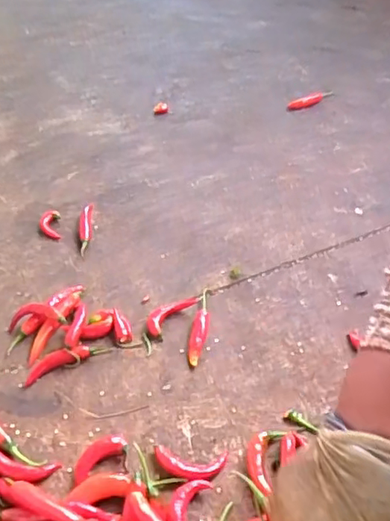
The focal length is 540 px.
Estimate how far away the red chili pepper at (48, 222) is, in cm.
78.1
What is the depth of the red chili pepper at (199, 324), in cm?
64.1
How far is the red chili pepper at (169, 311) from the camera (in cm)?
65.7
